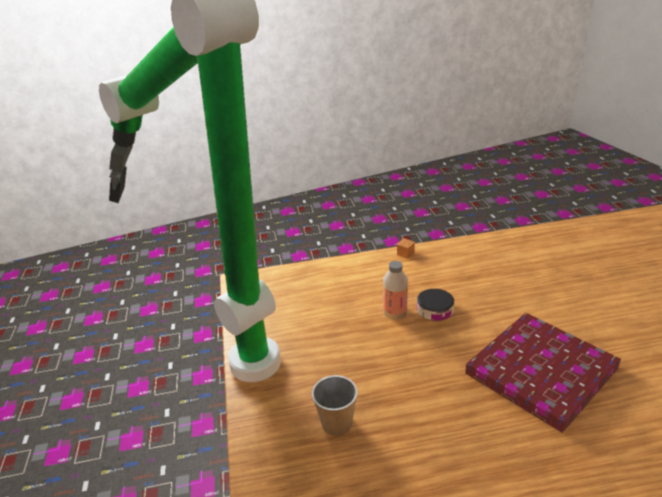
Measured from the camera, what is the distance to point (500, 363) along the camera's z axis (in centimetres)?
109.4

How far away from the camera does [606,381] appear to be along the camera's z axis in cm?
107.1

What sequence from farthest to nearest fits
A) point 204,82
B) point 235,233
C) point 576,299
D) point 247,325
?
point 576,299 → point 247,325 → point 235,233 → point 204,82

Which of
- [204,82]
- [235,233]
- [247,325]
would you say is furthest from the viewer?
[247,325]

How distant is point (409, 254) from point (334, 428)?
603 mm

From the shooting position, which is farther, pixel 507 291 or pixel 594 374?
pixel 507 291

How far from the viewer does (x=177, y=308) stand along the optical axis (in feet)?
8.551

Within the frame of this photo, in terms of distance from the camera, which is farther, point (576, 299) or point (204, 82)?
point (576, 299)

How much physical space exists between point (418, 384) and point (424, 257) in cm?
45.1

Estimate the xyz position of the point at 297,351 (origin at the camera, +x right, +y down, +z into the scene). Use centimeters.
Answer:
(-7.3, 22.3, 119.9)

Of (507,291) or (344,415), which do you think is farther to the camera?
(507,291)

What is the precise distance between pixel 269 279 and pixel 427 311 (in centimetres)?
42.4

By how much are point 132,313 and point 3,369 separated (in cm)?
56.0

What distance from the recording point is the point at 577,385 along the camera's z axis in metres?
1.037

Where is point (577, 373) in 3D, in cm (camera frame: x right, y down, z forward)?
(47.1, 23.9, 106.1)

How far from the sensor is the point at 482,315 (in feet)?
4.141

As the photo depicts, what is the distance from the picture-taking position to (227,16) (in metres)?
0.729

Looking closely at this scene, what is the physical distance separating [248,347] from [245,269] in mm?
195

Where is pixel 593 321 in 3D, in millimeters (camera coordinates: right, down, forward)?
(578, 162, 1223)

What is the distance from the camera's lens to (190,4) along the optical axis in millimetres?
711

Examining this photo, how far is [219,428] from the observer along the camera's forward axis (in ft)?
6.563

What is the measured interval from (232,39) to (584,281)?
102.2 centimetres

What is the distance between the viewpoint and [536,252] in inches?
57.55
